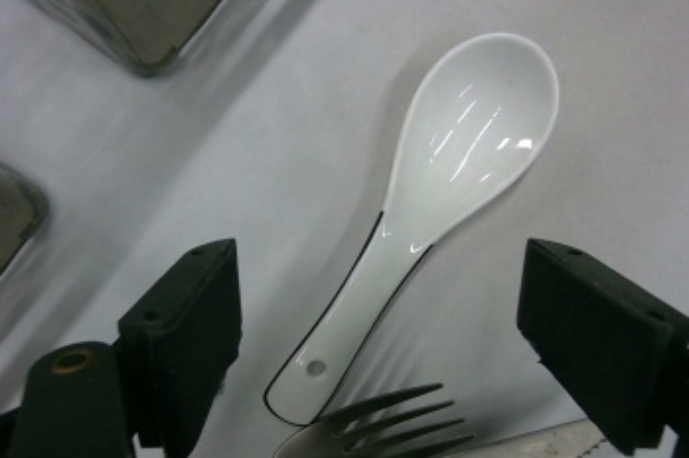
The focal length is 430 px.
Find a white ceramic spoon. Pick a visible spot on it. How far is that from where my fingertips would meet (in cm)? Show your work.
Where the fingertips would meet: at (381, 263), depth ≈ 11.4 cm
White ceramic spoon: at (482, 109), depth ≈ 13.8 cm
Ahead = object depth - fingertip depth = 13.8 - 11.4 = 2.4 cm
Right of the fingertips ≈ 3.5 cm
Down from the fingertips ≈ -4.8 cm
Total distance = √(ahead² + right² + down²) = √(2.4² + 3.5² + (-4.8)²) = 6.4 cm
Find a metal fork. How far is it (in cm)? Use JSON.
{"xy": [328, 447], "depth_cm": 12.9}
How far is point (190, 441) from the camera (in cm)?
7.1
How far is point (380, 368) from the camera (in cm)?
13.6
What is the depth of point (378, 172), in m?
0.14
